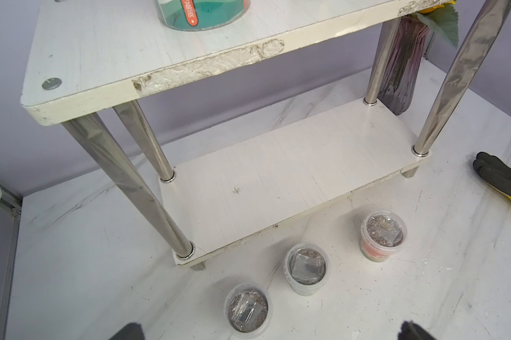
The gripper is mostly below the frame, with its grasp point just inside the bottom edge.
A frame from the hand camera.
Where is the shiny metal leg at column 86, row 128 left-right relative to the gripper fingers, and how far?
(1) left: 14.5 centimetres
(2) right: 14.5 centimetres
(1)
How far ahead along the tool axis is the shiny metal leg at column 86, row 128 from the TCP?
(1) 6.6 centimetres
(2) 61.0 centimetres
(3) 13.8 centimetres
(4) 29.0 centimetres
(3)
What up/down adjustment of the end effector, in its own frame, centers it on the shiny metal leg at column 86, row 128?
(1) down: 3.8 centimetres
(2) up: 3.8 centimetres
(2)
